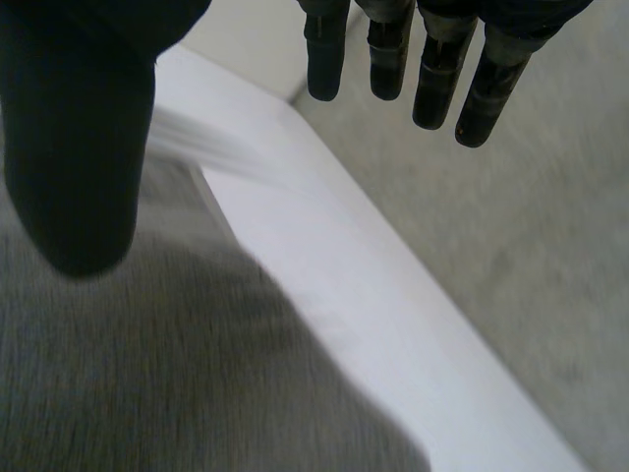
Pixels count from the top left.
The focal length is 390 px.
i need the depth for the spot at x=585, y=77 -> Depth: 55.0 cm.
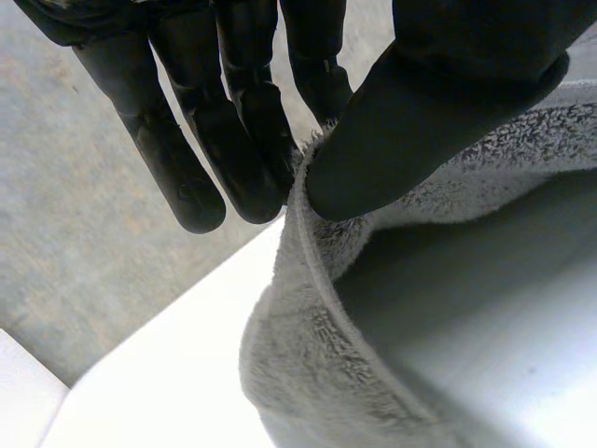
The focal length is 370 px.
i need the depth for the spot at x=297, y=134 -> Depth: 70.8 cm.
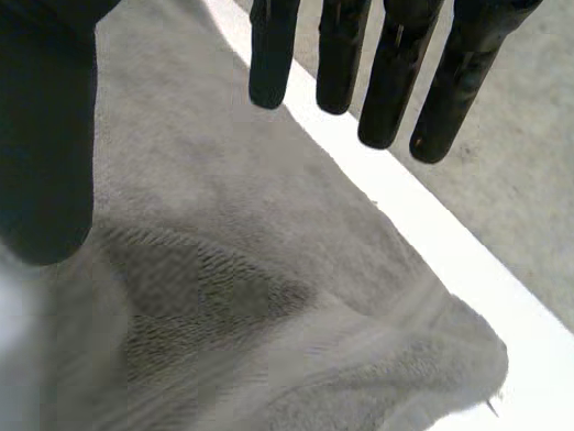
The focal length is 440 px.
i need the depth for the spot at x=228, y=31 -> Depth: 62.8 cm.
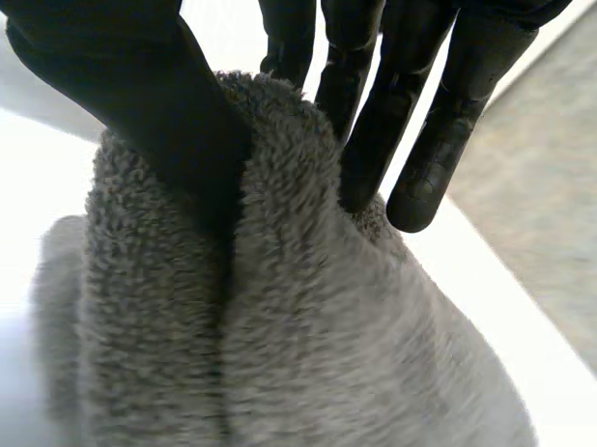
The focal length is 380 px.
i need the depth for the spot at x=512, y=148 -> Depth: 75.1 cm.
